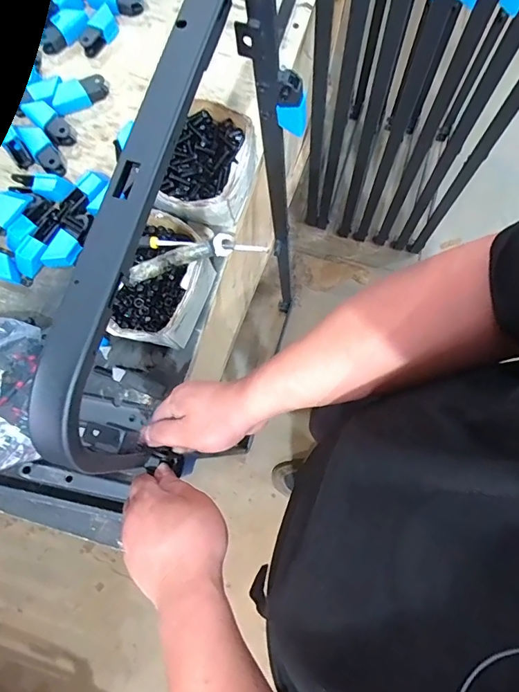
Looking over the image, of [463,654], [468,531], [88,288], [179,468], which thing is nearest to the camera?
[463,654]

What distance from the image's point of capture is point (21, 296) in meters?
0.613

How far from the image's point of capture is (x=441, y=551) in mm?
225

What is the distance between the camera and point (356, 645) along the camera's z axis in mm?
236

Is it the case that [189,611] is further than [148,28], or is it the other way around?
[148,28]

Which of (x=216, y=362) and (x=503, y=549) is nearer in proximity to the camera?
(x=503, y=549)

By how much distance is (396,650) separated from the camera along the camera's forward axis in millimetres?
217

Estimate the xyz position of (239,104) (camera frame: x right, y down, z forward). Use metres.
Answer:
(-0.032, -0.394, 0.695)

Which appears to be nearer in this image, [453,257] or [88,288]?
[88,288]

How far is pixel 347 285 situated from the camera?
139.5 centimetres

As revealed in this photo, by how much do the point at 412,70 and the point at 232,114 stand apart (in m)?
0.669

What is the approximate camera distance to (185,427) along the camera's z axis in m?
0.413

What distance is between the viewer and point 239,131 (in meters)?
0.606

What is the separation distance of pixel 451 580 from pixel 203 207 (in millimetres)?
492

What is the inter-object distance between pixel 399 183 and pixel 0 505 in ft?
4.293

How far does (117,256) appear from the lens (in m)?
0.288

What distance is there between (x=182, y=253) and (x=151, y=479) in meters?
0.271

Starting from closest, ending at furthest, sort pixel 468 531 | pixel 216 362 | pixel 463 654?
pixel 463 654
pixel 468 531
pixel 216 362

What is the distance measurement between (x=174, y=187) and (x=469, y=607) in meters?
0.562

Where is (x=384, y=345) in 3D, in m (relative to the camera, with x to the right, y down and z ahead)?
(0.101, 0.000, 0.344)

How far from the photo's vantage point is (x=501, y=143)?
147.9 centimetres

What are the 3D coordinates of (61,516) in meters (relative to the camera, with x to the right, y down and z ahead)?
(-0.253, 0.218, 0.544)

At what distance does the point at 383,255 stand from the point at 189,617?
1323mm
